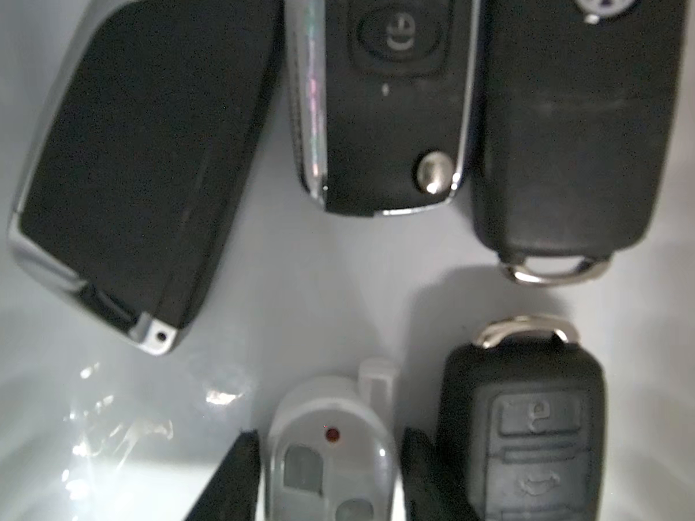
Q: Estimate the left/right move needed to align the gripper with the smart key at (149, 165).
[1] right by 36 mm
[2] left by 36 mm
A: 2
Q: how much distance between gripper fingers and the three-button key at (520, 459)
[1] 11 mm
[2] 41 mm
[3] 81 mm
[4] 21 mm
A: 2
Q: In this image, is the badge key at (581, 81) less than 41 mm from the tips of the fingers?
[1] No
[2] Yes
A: 1
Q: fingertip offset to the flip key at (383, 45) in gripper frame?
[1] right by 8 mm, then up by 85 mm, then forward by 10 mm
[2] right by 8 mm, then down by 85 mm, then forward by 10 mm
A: 1
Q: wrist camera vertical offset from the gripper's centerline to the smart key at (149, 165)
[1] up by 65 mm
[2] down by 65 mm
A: 1
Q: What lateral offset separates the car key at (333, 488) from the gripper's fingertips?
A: left by 1 mm
